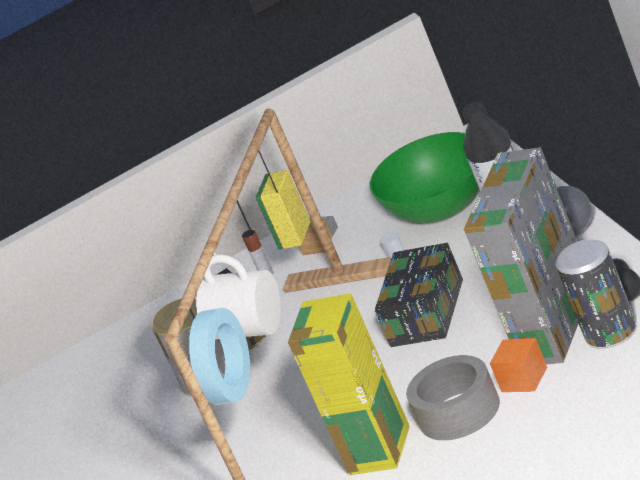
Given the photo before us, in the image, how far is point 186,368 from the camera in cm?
328.2

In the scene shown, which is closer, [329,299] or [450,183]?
[329,299]

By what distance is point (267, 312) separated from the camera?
11.260 feet

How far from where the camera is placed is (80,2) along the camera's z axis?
6.74m

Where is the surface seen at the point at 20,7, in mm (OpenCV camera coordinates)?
(-713, -553, 6711)

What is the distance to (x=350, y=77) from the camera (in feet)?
13.31

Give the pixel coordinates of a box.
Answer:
(524, 250)

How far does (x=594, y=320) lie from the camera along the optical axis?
3.39 meters

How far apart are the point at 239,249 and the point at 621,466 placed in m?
1.02

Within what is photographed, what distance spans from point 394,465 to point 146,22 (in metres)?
3.28

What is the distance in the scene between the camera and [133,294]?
13.305 feet

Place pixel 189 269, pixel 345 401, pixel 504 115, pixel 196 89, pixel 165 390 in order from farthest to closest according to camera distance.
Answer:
pixel 196 89
pixel 504 115
pixel 189 269
pixel 165 390
pixel 345 401

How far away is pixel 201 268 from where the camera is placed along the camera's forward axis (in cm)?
336.2

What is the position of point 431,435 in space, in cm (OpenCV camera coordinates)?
(13.4, 23.5, 338.9)

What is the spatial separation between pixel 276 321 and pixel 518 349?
0.30 m

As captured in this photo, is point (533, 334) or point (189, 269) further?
point (189, 269)

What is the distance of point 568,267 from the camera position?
3.36 meters

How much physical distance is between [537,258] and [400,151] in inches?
20.39
